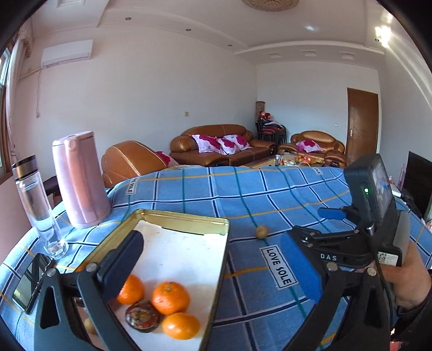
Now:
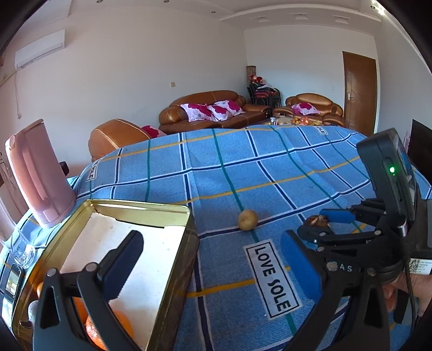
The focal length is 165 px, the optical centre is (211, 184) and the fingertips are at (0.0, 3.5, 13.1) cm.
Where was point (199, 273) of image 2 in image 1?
[231, 263]
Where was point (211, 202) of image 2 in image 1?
[234, 221]
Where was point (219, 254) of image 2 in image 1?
[243, 252]
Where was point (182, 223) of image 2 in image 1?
[219, 232]
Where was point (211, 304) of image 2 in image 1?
[241, 280]
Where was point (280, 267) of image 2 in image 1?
[283, 260]
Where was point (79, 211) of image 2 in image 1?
[131, 217]
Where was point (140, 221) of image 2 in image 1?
[184, 229]
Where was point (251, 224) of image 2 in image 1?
[264, 234]
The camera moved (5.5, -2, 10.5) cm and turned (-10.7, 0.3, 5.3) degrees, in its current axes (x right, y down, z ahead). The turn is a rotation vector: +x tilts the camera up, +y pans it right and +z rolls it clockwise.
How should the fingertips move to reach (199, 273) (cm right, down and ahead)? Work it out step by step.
Match in image 1: (231, 263)
Lens distortion: significant, but it mostly cancels in the depth
With the camera's turn undone = (231, 263) rotated by (10.7, -0.3, -5.3) degrees = (234, 226)
Parallax in y = 226 - 273 = -47 px
Pixels from centre = 226 - 184 = 42 px
Depth = (focal length * move down - pixels from centre * move ahead) / parallax = (165 * (-2) - 42 * 10.5) / (-47) = (-330 - 441) / (-47) = -771 / (-47) = 16.4 cm
Right of the camera: about -1.2 cm
Down from the camera: about 9.9 cm
From the fingertips = (right, down, depth) - fingertips = (-1.2, 9.9, 16.4) - (0.0, 3.5, 13.1) = (-1.2, 6.4, 3.3) cm
Between the fingers? no
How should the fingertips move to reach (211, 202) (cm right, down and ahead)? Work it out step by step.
Match in image 1: (234, 221)
Lens distortion: too large to triangulate
Depth: about 26.1 cm
Right of the camera = (x - centre x) * depth / focal length = (211 - 211) * 26.1 / 165 = 0.0 cm
Down from the camera = (y - centre y) * depth / focal length = (202 - 184) * 26.1 / 165 = 2.8 cm
From the fingertips = (right, down, depth) - fingertips = (0.0, 2.8, 26.1) - (0.0, 3.5, 13.1) = (0.0, -0.7, 13.0) cm
Between the fingers? no
